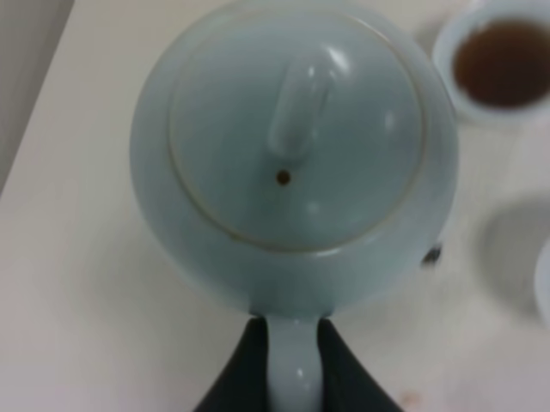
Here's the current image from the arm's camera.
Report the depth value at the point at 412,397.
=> The point at 412,397 sits 0.235m from the camera.
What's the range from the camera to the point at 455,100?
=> The point at 455,100 lies at roughly 0.214m from the camera.
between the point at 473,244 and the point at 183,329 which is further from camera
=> From the camera's viewpoint, the farther of the point at 473,244 and the point at 183,329 is the point at 183,329.
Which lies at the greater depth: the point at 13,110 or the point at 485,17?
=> Between the point at 13,110 and the point at 485,17, the more distant from the lens is the point at 13,110.
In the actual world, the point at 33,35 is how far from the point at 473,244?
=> The point at 33,35 and the point at 473,244 sit about 0.306m from each other.
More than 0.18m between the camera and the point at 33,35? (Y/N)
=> Y
